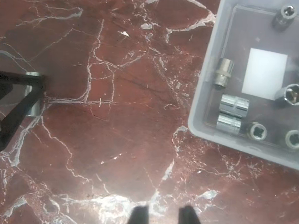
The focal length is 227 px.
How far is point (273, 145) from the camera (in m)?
0.217
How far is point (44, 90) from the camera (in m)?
0.272
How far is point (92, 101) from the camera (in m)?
0.258
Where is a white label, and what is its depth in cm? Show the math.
Pixel: (264, 75)
Opposite edges: (259, 97), (269, 51)
Size in the image = √((269 − 259)² + (97 − 51)²) = 47 px
Actual size ≈ 4.5 cm
Depth = focal length × actual size / size in the image = 227 × 4.5 / 47 = 21.7 cm
